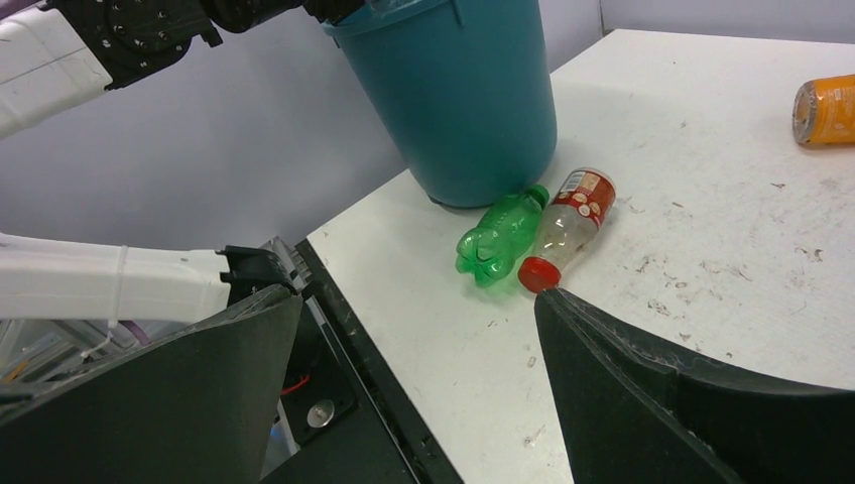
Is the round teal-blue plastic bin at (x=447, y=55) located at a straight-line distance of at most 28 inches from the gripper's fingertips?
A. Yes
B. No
A.
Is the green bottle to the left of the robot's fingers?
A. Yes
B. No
B.
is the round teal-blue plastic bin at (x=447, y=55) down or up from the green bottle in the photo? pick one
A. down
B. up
B.
